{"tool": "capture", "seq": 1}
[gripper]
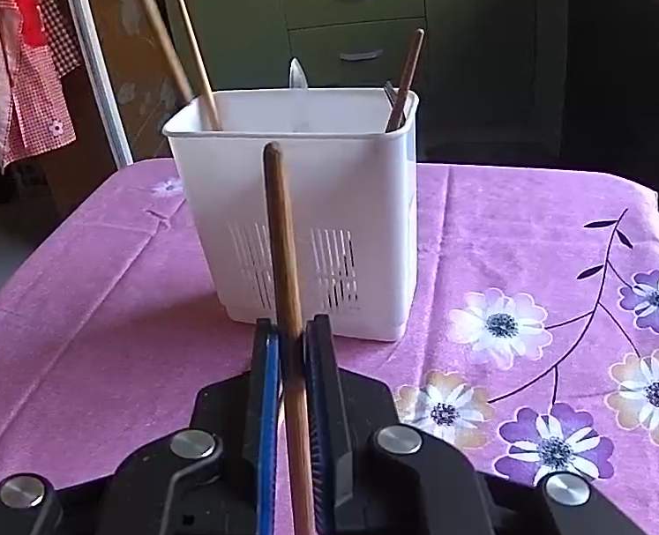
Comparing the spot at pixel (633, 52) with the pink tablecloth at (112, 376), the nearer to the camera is the pink tablecloth at (112, 376).
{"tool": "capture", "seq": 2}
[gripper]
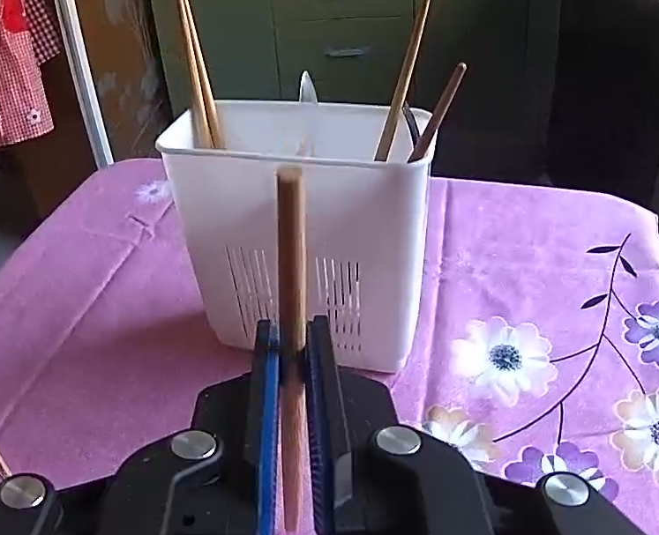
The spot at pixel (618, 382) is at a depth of 32.7cm.
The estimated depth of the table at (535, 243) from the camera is 44.3cm.
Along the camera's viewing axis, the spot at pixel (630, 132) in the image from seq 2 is 112.9cm out.
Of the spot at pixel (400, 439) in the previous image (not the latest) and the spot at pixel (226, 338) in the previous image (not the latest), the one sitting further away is the spot at pixel (226, 338) in the previous image (not the latest).
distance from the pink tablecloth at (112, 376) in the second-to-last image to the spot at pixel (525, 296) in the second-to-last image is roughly 30.7cm
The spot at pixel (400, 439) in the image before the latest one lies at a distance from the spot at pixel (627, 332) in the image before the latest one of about 33.0cm.
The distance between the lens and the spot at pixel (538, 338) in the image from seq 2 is 36.4cm.
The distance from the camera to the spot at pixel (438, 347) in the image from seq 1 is 36.1cm.
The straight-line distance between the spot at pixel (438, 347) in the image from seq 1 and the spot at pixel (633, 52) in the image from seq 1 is 110.9cm.
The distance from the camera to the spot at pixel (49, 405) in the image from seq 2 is 33.4cm.
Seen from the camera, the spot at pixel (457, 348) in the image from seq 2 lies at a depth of 36.4cm.
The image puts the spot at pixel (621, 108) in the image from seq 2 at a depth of 115.1cm.
